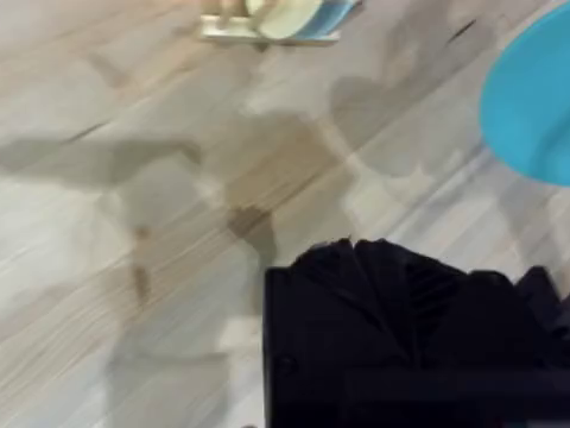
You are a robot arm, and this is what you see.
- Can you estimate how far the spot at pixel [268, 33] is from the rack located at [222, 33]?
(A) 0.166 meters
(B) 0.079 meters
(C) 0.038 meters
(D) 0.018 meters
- C
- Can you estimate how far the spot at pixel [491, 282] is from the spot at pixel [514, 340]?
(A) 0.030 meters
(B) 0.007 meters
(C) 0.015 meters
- A
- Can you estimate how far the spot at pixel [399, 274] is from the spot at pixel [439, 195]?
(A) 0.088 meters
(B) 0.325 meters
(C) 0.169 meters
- B
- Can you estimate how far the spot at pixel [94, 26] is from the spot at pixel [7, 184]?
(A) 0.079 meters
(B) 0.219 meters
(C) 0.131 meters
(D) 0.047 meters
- C
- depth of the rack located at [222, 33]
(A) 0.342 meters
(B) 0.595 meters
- A
